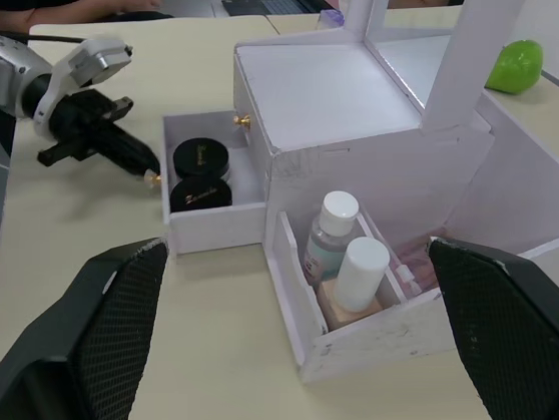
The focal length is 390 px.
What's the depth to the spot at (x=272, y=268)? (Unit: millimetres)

333 mm

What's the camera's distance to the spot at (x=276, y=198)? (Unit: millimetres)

299 mm

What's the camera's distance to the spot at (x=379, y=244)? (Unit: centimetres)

22.5 cm

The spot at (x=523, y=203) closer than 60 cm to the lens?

Yes

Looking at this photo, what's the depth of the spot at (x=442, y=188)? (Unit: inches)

13.8 in

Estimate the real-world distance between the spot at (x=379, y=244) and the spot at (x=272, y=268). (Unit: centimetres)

12.8 cm

